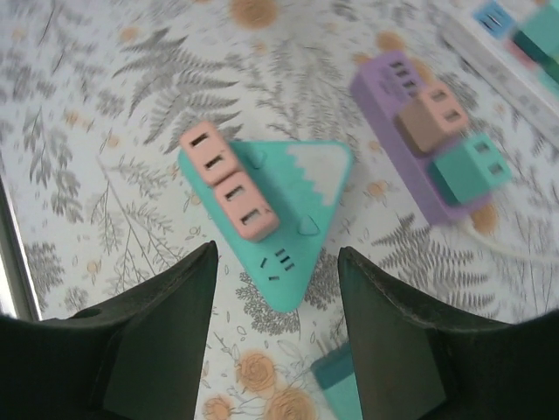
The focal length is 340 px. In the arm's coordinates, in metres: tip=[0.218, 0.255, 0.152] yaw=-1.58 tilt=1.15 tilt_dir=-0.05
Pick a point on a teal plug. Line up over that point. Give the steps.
Teal plug: pixel (333, 371)
Spot straight below the gripper: (265, 274)
Offset right in the image ≈ 0.052 m
Offset up in the image ≈ -0.068 m
Image right, in the arm's axes = (cos(yaw), sin(yaw)) = (cos(-1.58), sin(-1.58)) = (-0.009, -1.000)
Image up, in the arm's axes = (-sin(yaw), cos(yaw)) = (1.000, -0.009)
Move = offset right × image right + offset up × image up = 0.052 × (-0.009, -1.000) + (-0.068) × (1.000, -0.009) = (-0.068, -0.051) m
Goal = tip + move = (0.218, 0.255) + (-0.068, -0.051) = (0.150, 0.204) m
Distance to move = √((-0.068)² + (-0.051)²) = 0.085 m
Lined up to begin with (within 0.02 m)? 0.085 ≥ 0.02, so no
